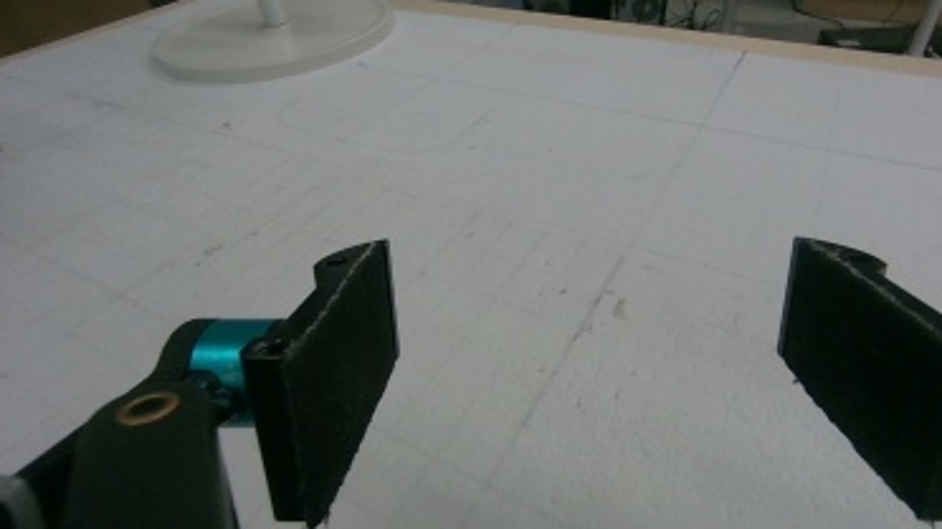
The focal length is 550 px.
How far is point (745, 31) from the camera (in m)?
2.192
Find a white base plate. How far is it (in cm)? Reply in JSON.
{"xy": [221, 46], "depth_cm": 46.6}
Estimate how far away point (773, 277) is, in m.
0.234
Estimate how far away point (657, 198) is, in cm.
28.2
